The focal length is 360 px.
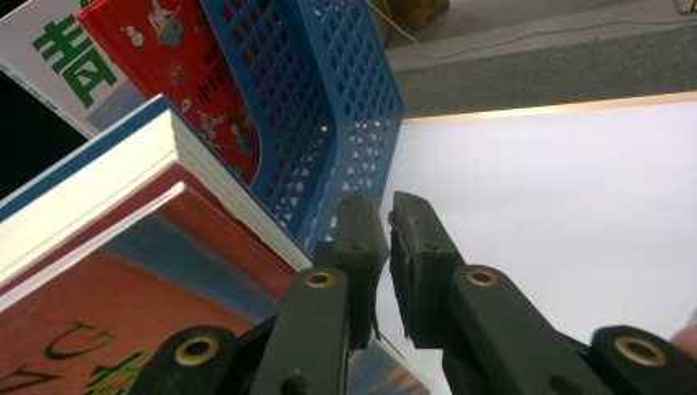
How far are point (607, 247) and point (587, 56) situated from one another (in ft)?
4.419

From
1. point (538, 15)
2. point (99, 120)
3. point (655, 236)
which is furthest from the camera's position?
point (538, 15)

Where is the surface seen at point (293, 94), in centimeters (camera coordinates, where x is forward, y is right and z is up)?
(37.5, -5.7, 10.8)

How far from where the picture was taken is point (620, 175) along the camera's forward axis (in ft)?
0.938

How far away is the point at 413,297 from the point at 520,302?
2.3 centimetres

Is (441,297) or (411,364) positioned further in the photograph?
(411,364)

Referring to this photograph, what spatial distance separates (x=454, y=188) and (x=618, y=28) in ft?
4.793

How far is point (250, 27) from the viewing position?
31.9 cm

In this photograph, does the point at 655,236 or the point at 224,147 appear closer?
the point at 655,236

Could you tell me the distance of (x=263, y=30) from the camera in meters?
0.335

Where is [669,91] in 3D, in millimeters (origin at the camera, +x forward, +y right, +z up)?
(1077, 977, 323)

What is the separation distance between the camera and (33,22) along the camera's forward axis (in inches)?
10.01

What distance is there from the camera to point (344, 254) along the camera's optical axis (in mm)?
76

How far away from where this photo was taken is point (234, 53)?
0.985 feet

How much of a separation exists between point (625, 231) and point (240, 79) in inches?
12.80

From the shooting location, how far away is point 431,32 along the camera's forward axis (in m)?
1.763

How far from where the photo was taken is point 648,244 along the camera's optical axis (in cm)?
24.9
